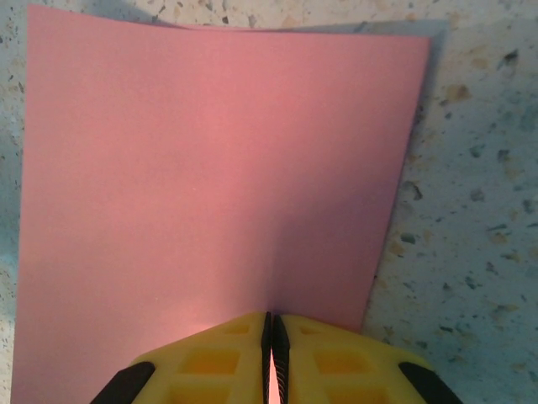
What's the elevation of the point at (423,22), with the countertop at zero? 0.0cm
